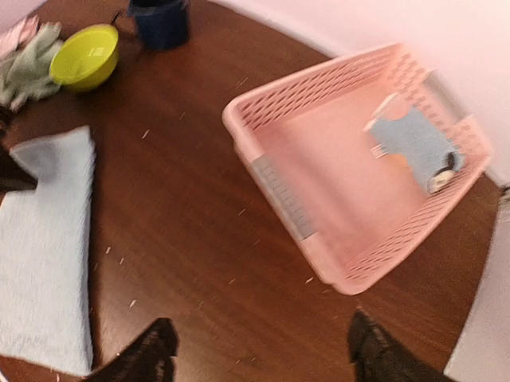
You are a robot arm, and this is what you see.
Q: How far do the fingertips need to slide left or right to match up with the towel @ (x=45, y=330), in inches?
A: From here, 10.0 inches to the left.
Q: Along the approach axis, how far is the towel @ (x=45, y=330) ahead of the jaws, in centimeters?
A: 6.9 centimeters from the fingertips.
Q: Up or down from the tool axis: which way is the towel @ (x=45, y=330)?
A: Move the gripper down.
